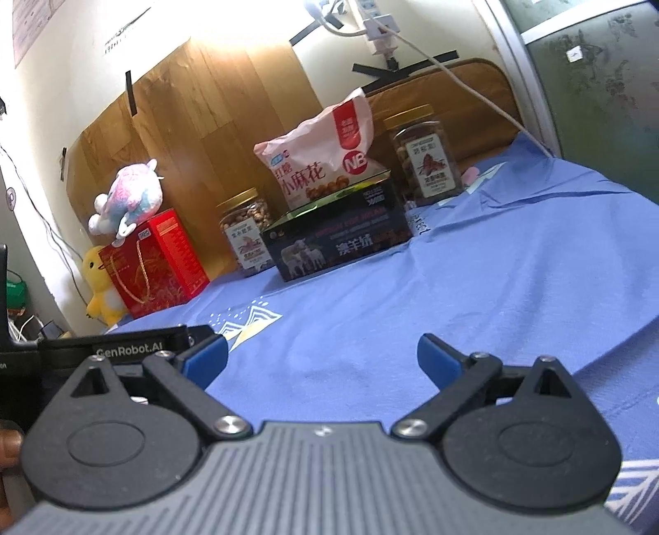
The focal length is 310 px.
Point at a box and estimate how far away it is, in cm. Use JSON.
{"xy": [338, 247], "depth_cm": 42.2}
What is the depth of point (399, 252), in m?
0.360
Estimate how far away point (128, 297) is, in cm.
62.9
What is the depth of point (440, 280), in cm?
26.7
